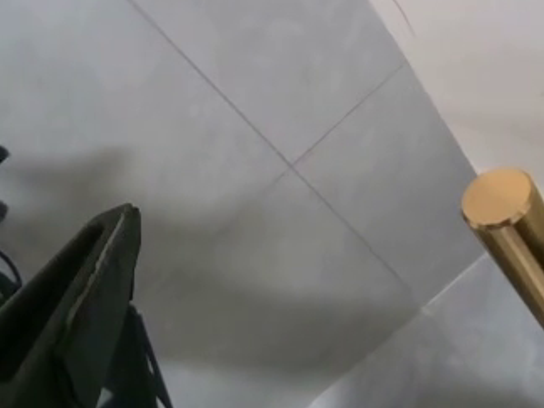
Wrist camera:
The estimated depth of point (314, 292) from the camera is 85.0 centimetres.
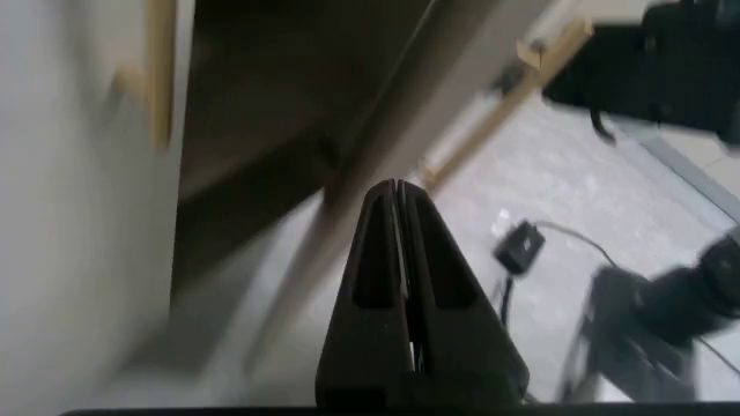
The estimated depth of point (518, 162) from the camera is 136.5 centimetres.
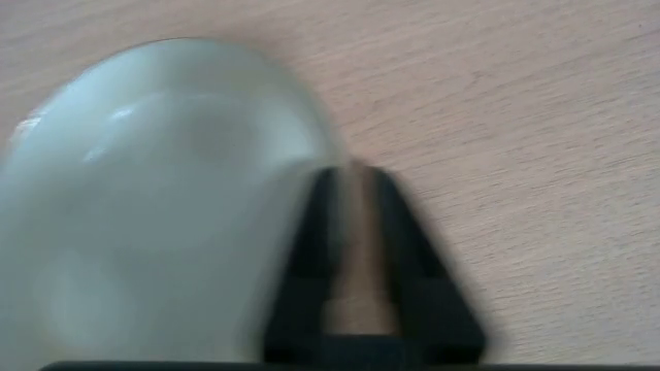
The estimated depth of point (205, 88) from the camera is 15.1 centimetres.
